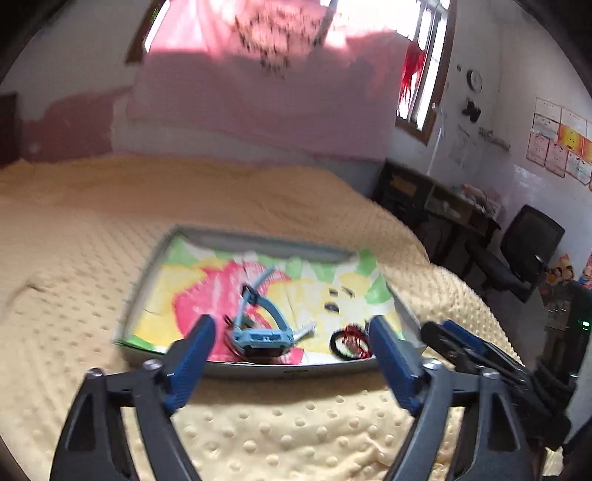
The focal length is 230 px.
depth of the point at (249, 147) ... 95.8 cm
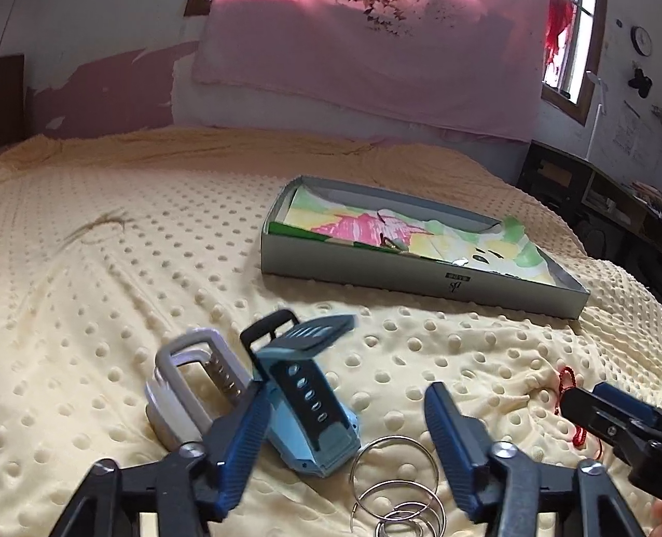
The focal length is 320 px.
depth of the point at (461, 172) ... 82.1 cm
